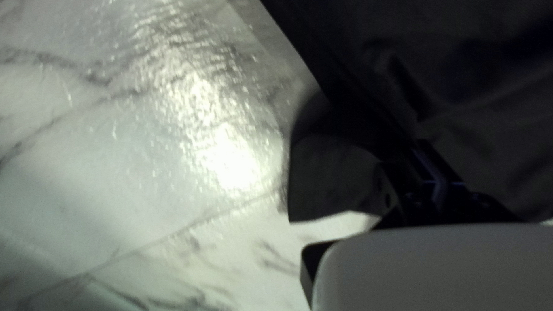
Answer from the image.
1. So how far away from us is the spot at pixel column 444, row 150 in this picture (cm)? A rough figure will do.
20 centimeters
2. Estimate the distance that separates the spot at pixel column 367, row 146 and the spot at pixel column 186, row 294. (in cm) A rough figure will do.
21 centimeters
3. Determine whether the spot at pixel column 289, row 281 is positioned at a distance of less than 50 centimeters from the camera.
Yes
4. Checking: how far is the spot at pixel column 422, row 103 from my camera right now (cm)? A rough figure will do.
18 centimeters
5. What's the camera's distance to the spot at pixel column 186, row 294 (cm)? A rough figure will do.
28 centimeters
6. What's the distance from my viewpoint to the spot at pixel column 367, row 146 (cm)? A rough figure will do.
18 centimeters
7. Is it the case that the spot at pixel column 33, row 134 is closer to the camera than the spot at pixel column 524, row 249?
No
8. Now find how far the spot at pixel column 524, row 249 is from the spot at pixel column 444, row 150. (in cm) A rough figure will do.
14 centimeters
